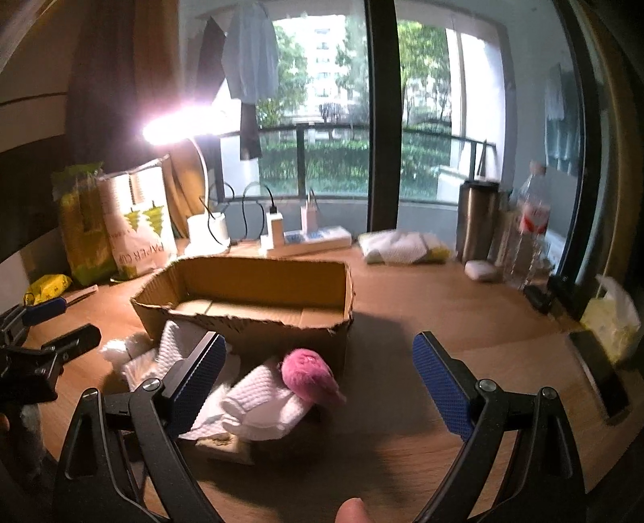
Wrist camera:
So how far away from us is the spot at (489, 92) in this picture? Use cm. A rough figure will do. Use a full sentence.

The depth of the spot at (489, 92) is 134cm.

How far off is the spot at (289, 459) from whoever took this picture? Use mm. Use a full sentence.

The spot at (289, 459) sits 153mm from the camera.

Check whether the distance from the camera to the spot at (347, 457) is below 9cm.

nope

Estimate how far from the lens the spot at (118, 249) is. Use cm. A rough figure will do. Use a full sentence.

Relative to the camera, the spot at (118, 249) sits at a depth of 38cm.

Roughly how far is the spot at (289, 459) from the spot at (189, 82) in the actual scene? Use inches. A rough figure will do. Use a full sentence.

Measured point to point, the spot at (289, 459) and the spot at (189, 82) are 28in apart.

